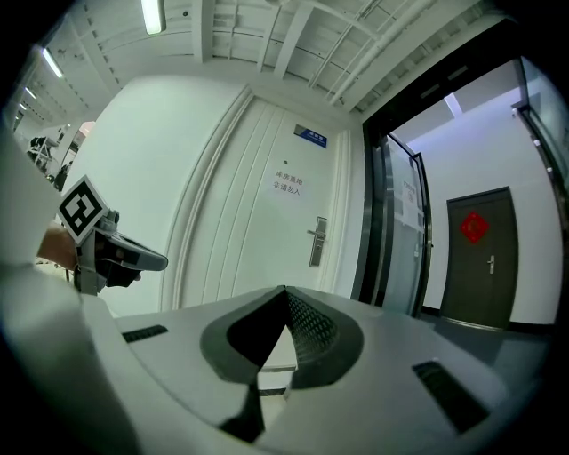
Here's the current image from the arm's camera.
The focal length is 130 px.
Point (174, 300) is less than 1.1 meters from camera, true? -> yes
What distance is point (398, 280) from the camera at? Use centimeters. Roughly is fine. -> 83 centimeters
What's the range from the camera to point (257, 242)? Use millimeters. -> 781 millimeters
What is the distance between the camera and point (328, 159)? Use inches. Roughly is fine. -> 40 inches
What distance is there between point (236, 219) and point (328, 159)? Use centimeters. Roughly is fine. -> 85 centimeters
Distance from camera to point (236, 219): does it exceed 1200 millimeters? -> no
